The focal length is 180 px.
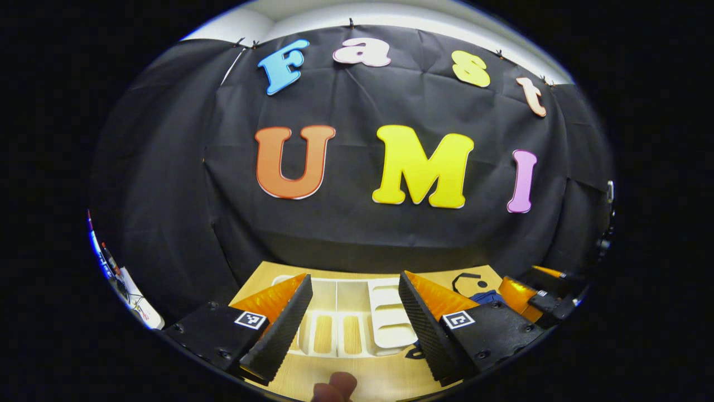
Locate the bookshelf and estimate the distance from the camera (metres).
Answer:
(346, 324), 0.387 metres

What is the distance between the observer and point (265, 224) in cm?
59.9

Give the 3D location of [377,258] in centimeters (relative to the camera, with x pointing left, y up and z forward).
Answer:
(-7.7, -22.7, 61.9)

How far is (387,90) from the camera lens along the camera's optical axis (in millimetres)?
469

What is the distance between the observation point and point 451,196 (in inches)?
21.01

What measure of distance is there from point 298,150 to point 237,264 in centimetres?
65.6

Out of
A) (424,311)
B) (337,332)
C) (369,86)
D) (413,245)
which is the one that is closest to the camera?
(424,311)

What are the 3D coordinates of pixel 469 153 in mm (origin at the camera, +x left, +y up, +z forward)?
(-382, 192, 490)

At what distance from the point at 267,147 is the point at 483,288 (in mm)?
1012

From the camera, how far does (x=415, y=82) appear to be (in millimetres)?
450

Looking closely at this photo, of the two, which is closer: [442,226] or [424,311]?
[424,311]

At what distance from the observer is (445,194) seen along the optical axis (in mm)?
532

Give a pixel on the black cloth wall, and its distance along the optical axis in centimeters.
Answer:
(346,234), 59.7 centimeters

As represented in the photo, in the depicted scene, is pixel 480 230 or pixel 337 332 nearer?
pixel 337 332

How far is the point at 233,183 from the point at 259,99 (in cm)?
38.2

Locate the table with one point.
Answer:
(379, 378)

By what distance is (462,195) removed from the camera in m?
0.53

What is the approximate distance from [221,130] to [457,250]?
1081 mm

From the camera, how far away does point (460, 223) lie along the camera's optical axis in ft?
1.86

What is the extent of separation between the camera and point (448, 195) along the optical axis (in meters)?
0.53
